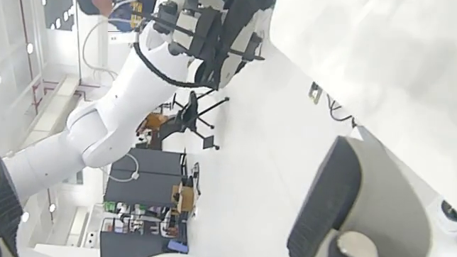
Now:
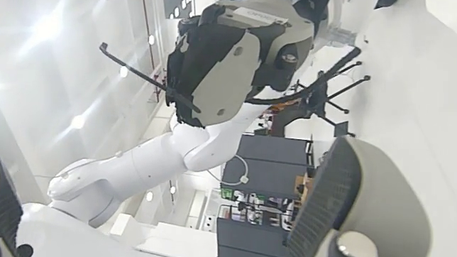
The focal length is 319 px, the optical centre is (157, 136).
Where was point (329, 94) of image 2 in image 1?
[199, 111]
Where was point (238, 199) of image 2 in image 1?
[121, 211]
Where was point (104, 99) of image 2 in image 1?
out of view
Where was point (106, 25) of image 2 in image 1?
out of view
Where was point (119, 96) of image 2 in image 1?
out of view
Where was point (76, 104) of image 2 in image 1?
out of view
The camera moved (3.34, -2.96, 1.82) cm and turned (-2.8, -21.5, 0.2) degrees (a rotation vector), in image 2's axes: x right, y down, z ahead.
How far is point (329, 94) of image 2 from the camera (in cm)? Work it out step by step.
Match in image 1: (199, 111)
Lens distortion: small
Corrected for the turn = (199, 111) rotated by (2.8, 21.5, -0.2) degrees = (334, 90)
Parallax in x = 334 − 329 = 5 px, too small to triangulate
Depth by eye ≈ 353.7 cm
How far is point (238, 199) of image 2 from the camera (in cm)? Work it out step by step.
Match in image 1: (121, 211)
Lens distortion: small
Corrected for the turn = (121, 211) rotated by (2.8, 21.5, -0.2) degrees = (243, 196)
Parallax in x = 243 − 238 = 5 px, too small to triangulate
Depth by eye ≈ 443.2 cm
